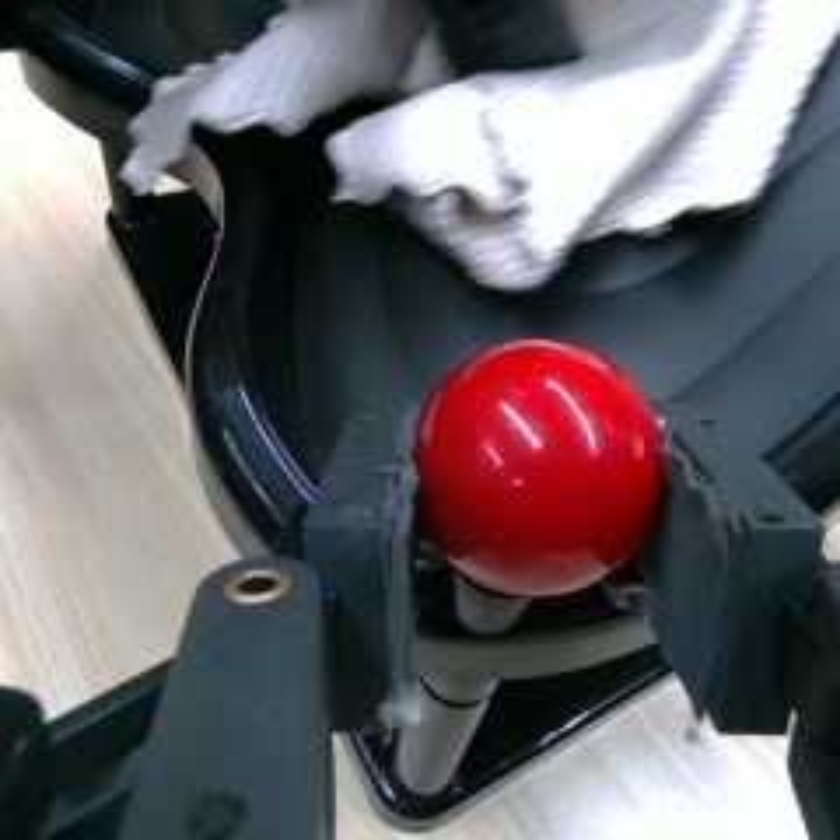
range to the white waffle-textured cloth seen at (530,162) = 0.14 metres
estimated width of the red ball seen at (537,428) = 0.03 metres
estimated 3D distance, the white waffle-textured cloth seen at (530,162) to the red ball seen at (537,428) = 0.08 metres
